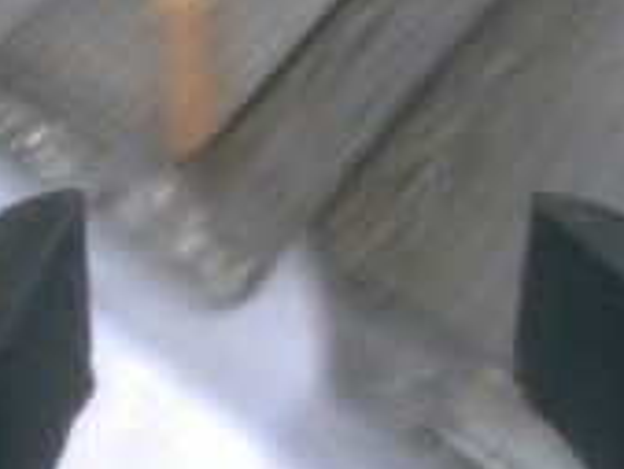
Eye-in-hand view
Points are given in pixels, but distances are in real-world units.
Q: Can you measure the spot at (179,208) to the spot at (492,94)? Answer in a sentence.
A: The spot at (179,208) and the spot at (492,94) are 10.3 centimetres apart.
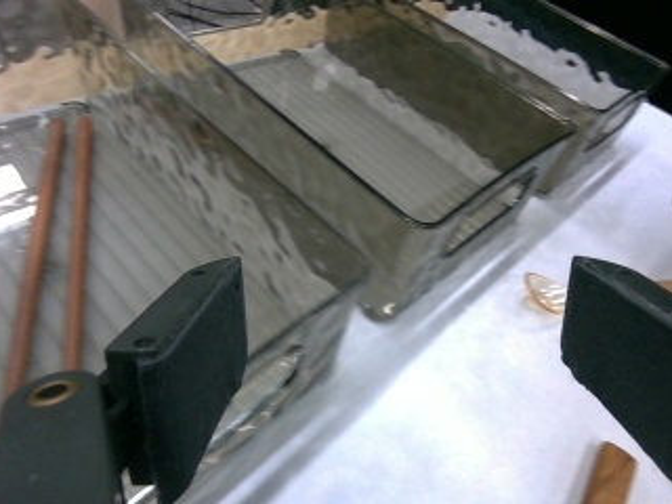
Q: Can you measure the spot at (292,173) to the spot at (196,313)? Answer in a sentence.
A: The spot at (292,173) and the spot at (196,313) are 16.6 centimetres apart.
